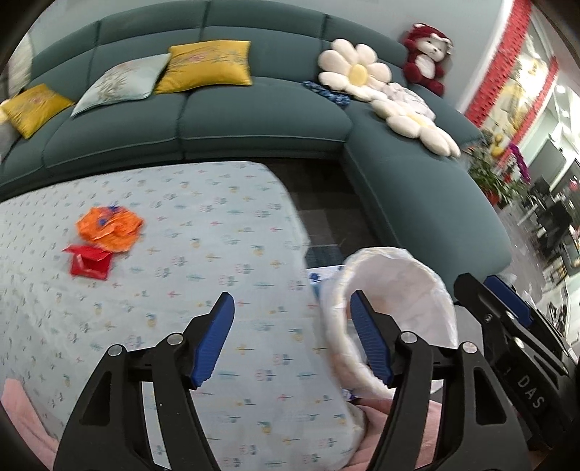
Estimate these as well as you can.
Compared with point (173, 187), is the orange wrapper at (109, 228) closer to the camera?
yes

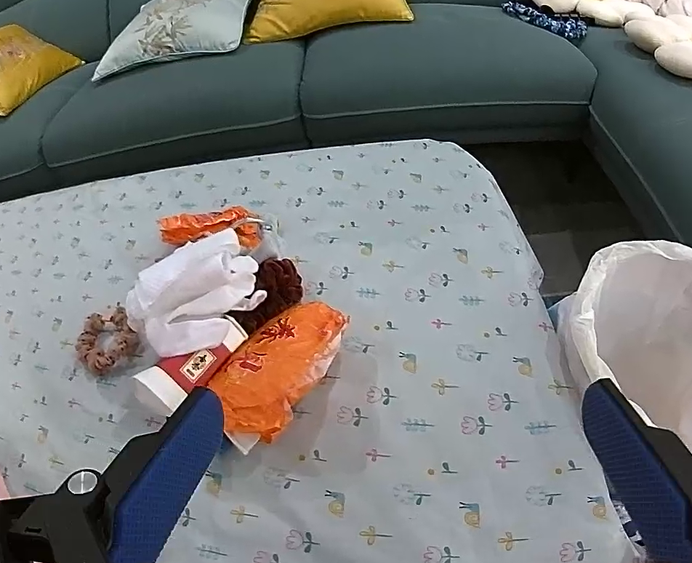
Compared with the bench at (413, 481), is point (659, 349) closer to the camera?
no

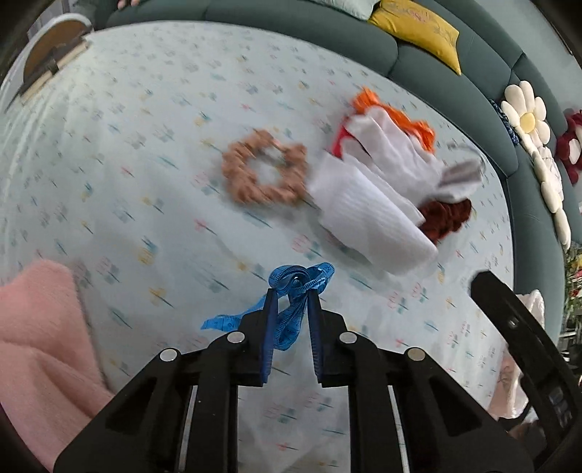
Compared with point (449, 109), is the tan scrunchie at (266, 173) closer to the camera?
yes

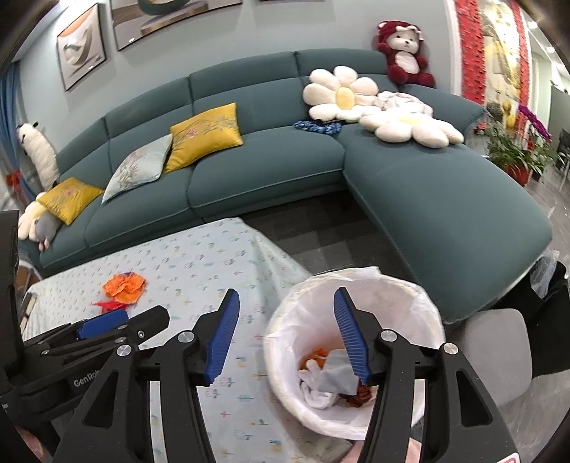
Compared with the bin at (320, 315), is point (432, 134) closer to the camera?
no

